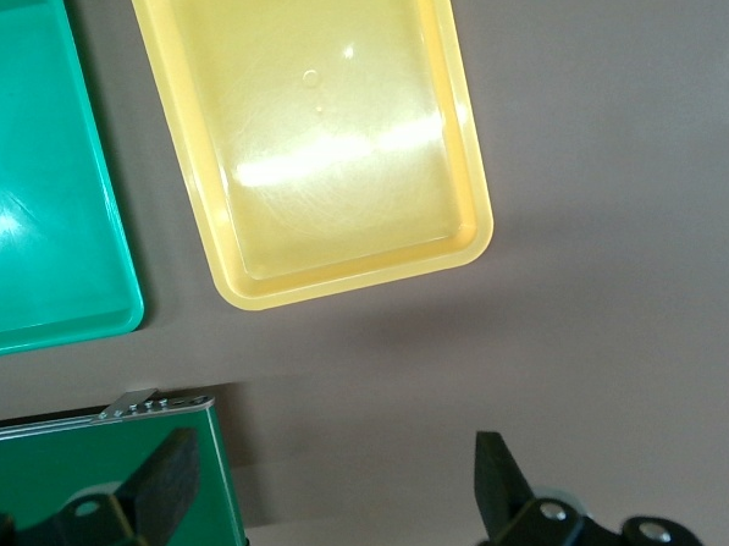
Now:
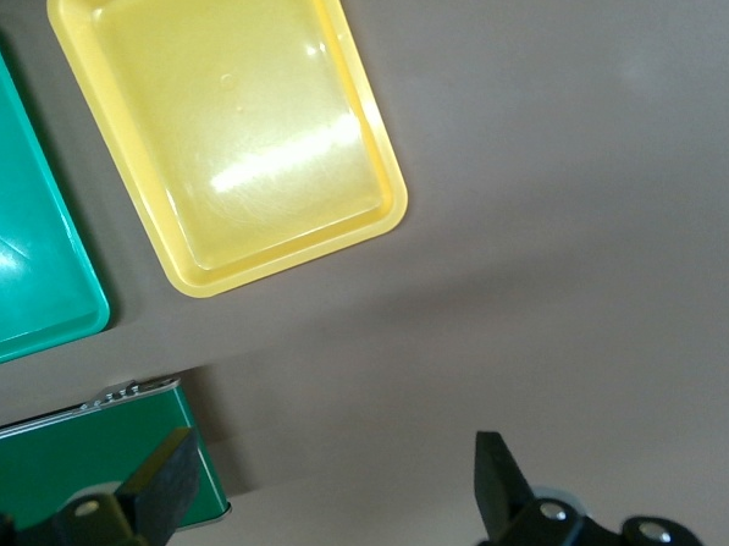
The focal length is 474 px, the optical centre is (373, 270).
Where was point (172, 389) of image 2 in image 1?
[205, 409]
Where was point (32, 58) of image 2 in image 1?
[99, 24]
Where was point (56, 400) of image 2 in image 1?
[68, 399]
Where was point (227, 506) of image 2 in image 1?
[245, 543]
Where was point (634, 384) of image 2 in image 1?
[703, 460]
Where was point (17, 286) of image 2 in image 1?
[43, 270]
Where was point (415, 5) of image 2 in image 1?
[529, 22]
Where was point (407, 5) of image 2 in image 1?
[519, 21]
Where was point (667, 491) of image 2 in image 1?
out of view
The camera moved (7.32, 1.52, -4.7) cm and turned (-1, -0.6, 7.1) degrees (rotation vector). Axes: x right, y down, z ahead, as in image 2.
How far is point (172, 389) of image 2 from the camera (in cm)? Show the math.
Same point in image 1: (205, 409)
Lens distortion: small
Without the rotation = (205, 409) rotated by (1, 0.6, -7.1) degrees = (229, 419)
Parallax in x = 229 - 172 = 57 px
Pixels from centre = 229 - 373 = -144 px
Depth = (focal length * move right - pixels from centre * move ahead) / parallax = (474 * 7.32 - (-144) * (-4.7)) / 57 = (3469.68 - 676.8) / 57 = 2792.88 / 57 = 49.0 cm
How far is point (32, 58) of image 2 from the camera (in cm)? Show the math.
Same point in image 1: (99, 24)
Lens distortion: small
Without the rotation = (99, 24) rotated by (1, 0.6, -7.1) degrees = (74, 51)
Parallax in x = 74 - 32 = 42 px
Pixels from centre = 74 - 373 = -299 px
Depth = (focal length * move right - pixels from centre * move ahead) / parallax = (474 * 7.32 - (-299) * (-4.7)) / 42 = (3469.68 - 1405.3) / 42 = 2064.38 / 42 = 49.2 cm
